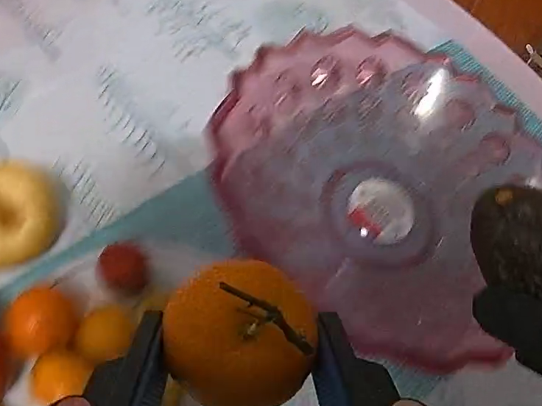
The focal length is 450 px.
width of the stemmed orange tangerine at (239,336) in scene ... 3.6 cm
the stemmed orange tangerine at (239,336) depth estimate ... 9.6 cm
